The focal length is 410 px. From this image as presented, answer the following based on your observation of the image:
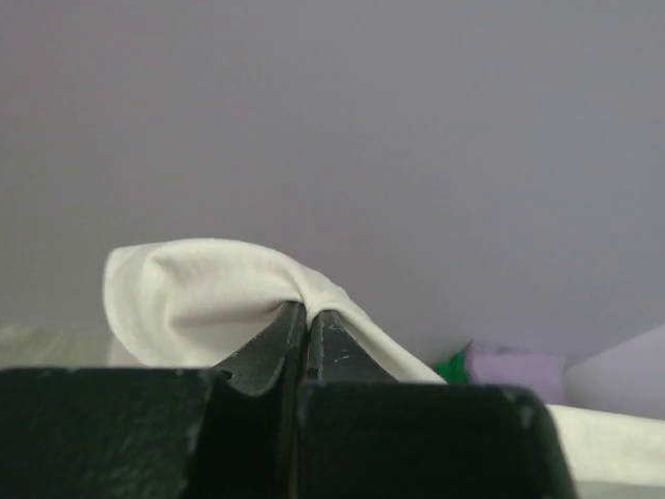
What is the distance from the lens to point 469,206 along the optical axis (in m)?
0.426

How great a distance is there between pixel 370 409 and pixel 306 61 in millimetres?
300

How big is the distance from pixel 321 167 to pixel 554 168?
22.5 cm

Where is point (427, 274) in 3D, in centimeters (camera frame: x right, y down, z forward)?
(12.0, 3.2, 52.2)

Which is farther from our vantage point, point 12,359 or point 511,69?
point 12,359

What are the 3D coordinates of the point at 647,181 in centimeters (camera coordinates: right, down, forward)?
(32.5, -7.0, 42.1)

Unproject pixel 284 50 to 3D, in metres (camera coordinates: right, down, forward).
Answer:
(-0.034, -0.138, 0.285)

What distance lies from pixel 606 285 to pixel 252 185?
1.709ft

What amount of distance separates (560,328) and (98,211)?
0.695 meters

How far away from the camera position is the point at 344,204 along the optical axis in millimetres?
409

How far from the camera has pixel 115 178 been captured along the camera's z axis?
358 mm

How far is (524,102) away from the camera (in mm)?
335

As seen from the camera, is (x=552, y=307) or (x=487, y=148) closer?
(x=487, y=148)

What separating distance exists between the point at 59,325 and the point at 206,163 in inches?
13.47

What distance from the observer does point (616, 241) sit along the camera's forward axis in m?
0.501

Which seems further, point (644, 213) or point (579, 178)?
point (644, 213)

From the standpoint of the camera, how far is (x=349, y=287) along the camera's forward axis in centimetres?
52.8

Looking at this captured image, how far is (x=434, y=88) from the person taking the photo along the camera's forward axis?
0.319 meters

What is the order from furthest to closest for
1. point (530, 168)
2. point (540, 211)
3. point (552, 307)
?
point (552, 307) > point (540, 211) > point (530, 168)

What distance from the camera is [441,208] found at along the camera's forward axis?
42.6 centimetres

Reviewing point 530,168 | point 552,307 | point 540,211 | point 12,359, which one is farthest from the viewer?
point 552,307

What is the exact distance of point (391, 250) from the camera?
47.5 centimetres

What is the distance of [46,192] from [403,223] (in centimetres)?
34.1
